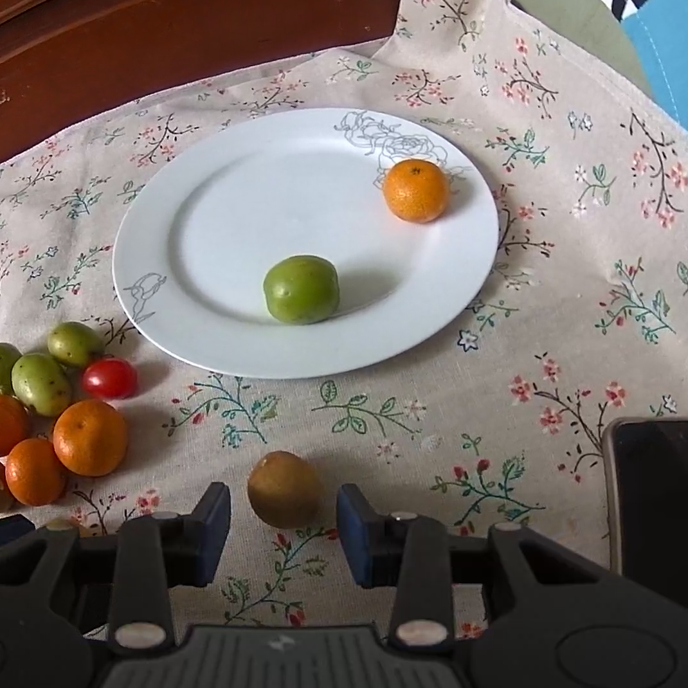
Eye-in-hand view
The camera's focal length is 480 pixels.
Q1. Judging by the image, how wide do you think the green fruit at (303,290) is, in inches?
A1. 1.2 inches

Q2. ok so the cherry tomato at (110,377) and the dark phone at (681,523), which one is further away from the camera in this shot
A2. the cherry tomato

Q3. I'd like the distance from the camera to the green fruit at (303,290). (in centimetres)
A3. 19.3 centimetres

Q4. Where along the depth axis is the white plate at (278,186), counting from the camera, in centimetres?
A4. 26.6 centimetres

